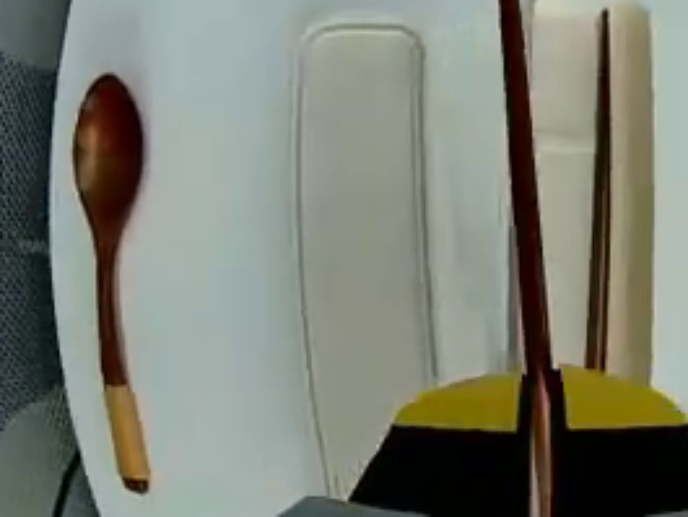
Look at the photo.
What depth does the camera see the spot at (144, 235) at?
24.0 centimetres

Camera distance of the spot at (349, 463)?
23.2 centimetres

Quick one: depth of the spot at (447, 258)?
22.0 centimetres

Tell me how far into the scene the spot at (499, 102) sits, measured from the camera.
21.3 centimetres

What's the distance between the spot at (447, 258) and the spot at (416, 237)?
1.5 centimetres

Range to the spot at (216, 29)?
23.0 centimetres

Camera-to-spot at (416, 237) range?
22.1 centimetres

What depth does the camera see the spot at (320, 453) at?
23.3 centimetres

